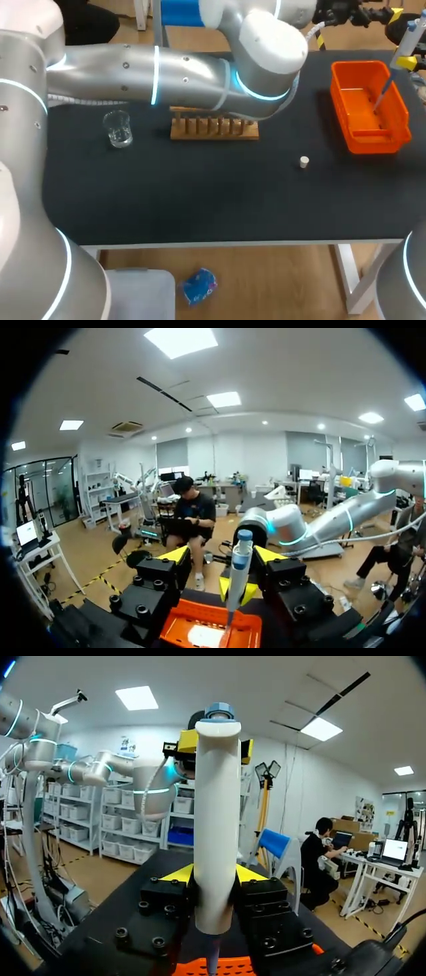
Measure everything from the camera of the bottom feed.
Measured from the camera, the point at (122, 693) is 153 cm away.
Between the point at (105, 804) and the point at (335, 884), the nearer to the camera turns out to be the point at (335, 884).
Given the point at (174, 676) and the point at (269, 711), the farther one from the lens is the point at (269, 711).
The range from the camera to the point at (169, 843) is 220 cm.
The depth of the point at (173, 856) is 95 cm.
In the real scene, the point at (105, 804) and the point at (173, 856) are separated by 190 cm, point to point.
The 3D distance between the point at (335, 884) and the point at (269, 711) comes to 255 cm.
